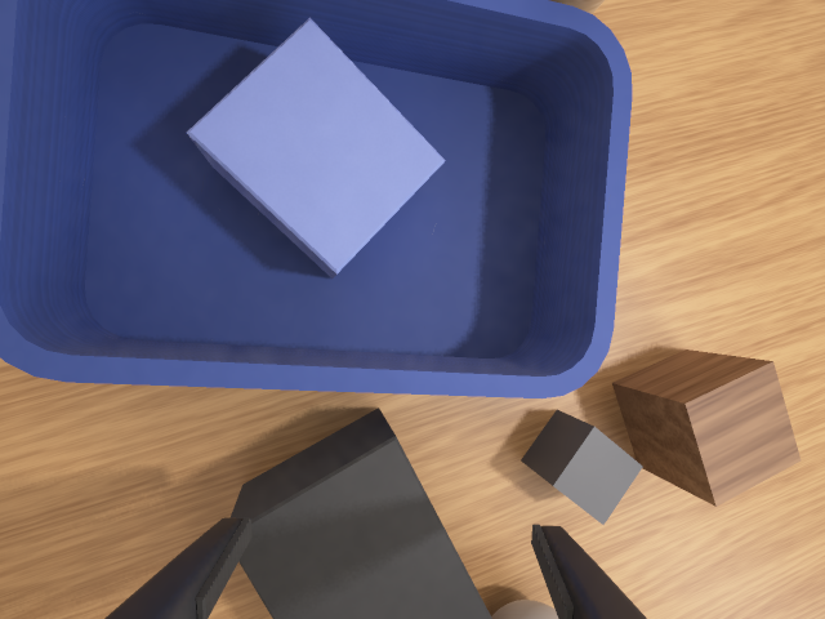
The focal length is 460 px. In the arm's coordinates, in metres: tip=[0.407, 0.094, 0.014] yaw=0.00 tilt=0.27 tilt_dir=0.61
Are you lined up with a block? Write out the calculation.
Block: pixel (352, 534)
Where the gripper would land: (383, 505)
Error right in the image: about -0.010 m
Error up in the image: about -0.008 m
Image right, in the arm's axes = (cos(yaw), sin(yaw)) = (cos(0.00), sin(0.00)) = (1.000, 0.000)
Image up, in the arm's axes = (-sin(yaw), cos(yaw)) = (0.000, 1.000)
Move = error right * image right + error up * image up = -0.010 * (1.000, 0.000) + (-0.008) * (0.000, 1.000) = (-0.010, -0.008) m
New position = tip + move = (0.407, 0.094) + (-0.010, -0.008) = (0.397, 0.086) m
Distance to move = sqrt((-0.010)^2 + (-0.008)^2) = 0.013 m
Lined up (within 0.02 m)? 0.013 < 0.02, so yes
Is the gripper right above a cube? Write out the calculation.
Cube: pixel (582, 464)
Where the gripper would land: (383, 505)
Error right in the image: about 0.078 m
Error up in the image: about 0.005 m
Image right, in the arm's axes = (cos(yaw), sin(yaw)) = (cos(0.00), sin(0.00)) = (1.000, 0.000)
Image up, in the arm's axes = (-sin(yaw), cos(yaw)) = (0.000, 1.000)
Move = error right * image right + error up * image up = 0.078 * (1.000, 0.000) + 0.005 * (0.000, 1.000) = (0.078, 0.005) m
New position = tip + move = (0.407, 0.094) + (0.078, 0.005) = (0.485, 0.099) m
Distance to move = sqrt(0.078^2 + 0.005^2) = 0.078 m
Lined up (within 0.02 m)? 0.078 >= 0.02, so no
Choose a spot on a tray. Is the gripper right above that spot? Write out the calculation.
Tray: pixel (227, 284)
Where the gripper would land: (383, 505)
Error right in the image: about -0.054 m
Error up in the image: about 0.069 m
Image right, in the arm's axes = (cos(yaw), sin(yaw)) = (cos(0.00), sin(0.00)) = (1.000, 0.000)
Image up, in the arm's axes = (-sin(yaw), cos(yaw)) = (0.000, 1.000)
Move = error right * image right + error up * image up = -0.054 * (1.000, 0.000) + 0.069 * (0.000, 1.000) = (-0.054, 0.069) m
New position = tip + move = (0.407, 0.094) + (-0.054, 0.069) = (0.353, 0.163) m
Distance to move = sqrt((-0.054)^2 + 0.069^2) = 0.088 m
Lined up (within 0.02 m)? 0.088 >= 0.02, so no
